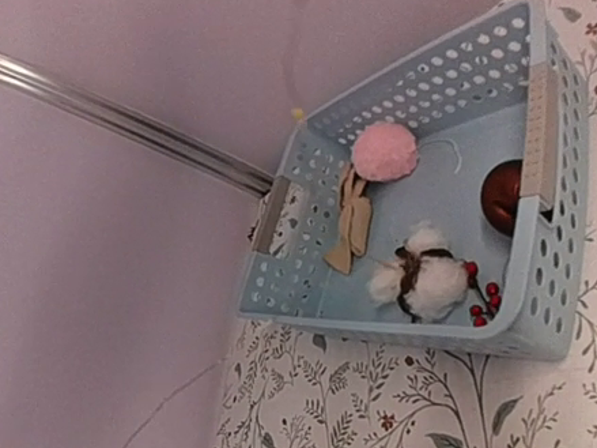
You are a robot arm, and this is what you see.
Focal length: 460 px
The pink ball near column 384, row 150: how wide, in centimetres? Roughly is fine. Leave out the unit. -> 6
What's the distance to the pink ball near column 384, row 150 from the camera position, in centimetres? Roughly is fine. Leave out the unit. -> 38
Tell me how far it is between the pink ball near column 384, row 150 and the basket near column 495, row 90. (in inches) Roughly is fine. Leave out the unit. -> 4
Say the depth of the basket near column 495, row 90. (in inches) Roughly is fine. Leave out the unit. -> 12
